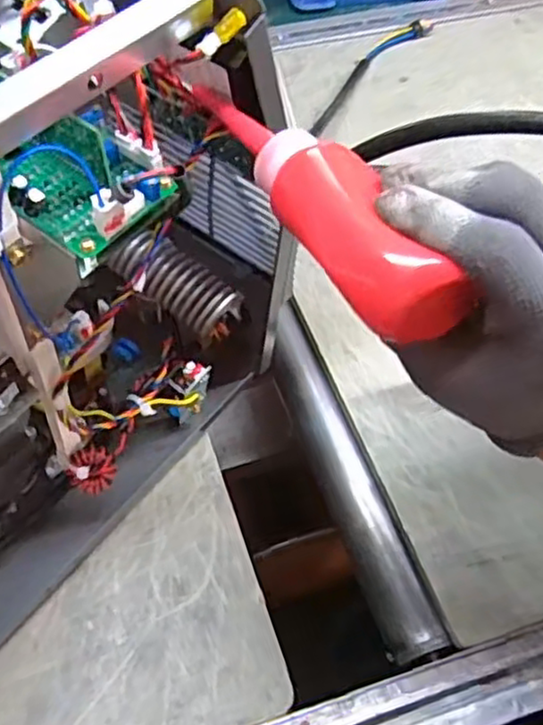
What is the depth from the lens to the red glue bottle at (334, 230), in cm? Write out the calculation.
Opposite edges: (202, 88), (426, 340)
Real size across the line of sight ≈ 13.5 cm
Size in the image = √((426 - 202)² + (340 - 88)²) = 337 px
Focal length ≈ 690 px
Distance = focal length · real size / size in the image = 690 · 13.5 / 337 = 27.6 cm
